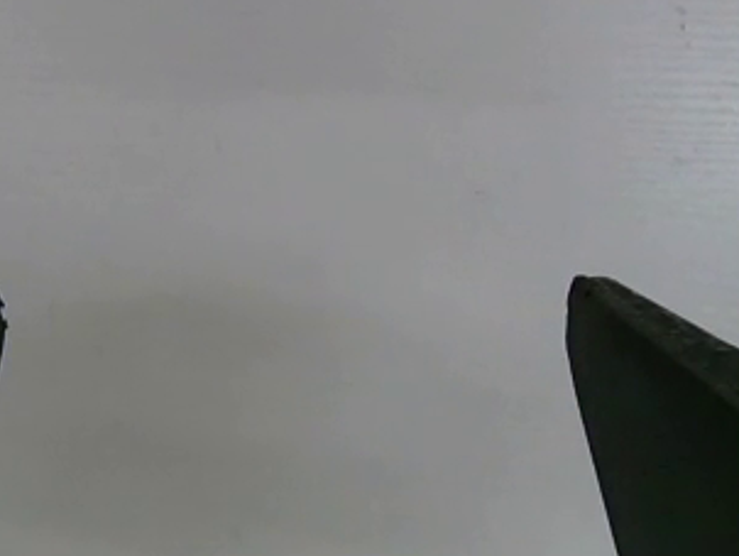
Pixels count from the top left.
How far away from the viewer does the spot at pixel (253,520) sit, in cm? ~32.8 cm
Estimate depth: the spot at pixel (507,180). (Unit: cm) ~30.6 cm
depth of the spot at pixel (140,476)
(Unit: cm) ~33.3 cm
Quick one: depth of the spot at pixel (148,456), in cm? ~33.2 cm
